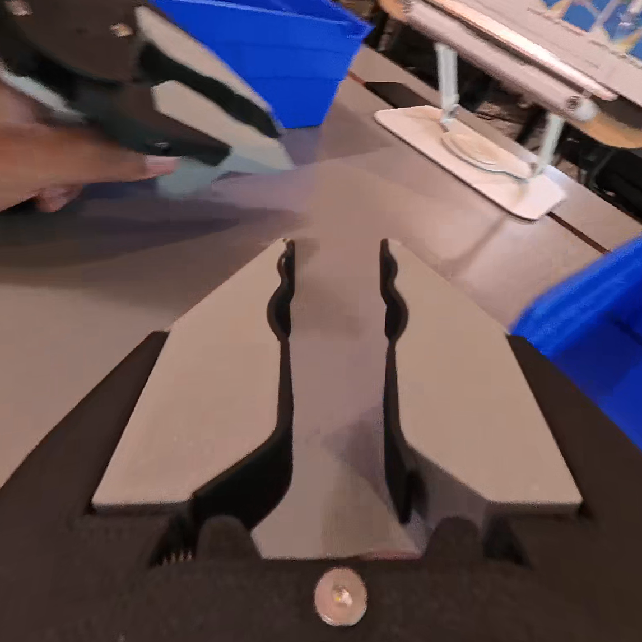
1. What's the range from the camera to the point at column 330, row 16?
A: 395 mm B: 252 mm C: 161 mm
A
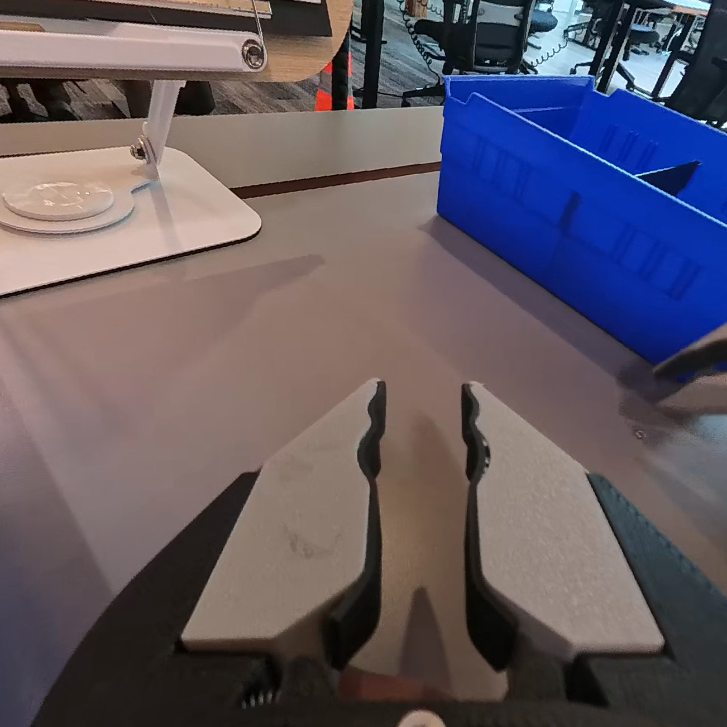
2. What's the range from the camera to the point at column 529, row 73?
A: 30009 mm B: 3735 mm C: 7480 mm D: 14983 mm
B
